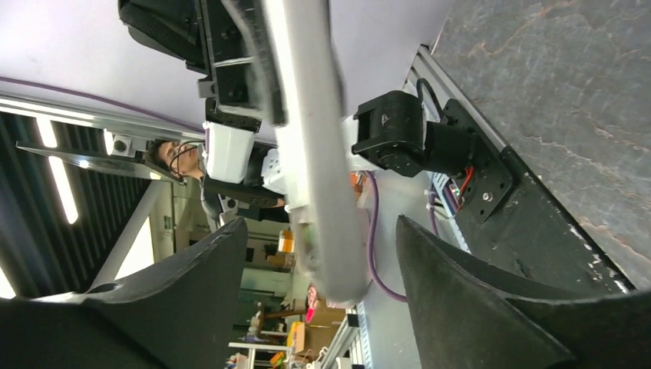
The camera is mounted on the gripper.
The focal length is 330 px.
foreground pick, the spot at x=170, y=232 vs the spot at x=187, y=75:
the spot at x=187, y=75
range to the spot at x=176, y=234:
3.764 m
distance from camera to the spot at x=157, y=340:
0.068 m
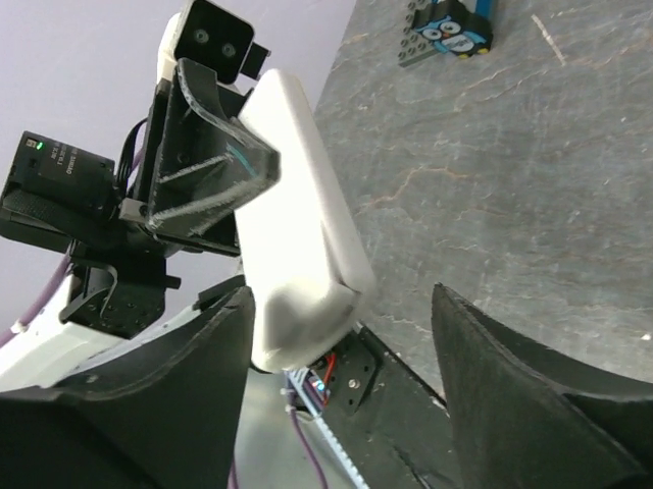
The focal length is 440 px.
foreground pick, the spot at x=548, y=302 vs the spot at x=328, y=457:
the spot at x=548, y=302
range to the spot at x=335, y=466:
0.460 m
distance from camera to the spot at x=44, y=341:
0.358 m
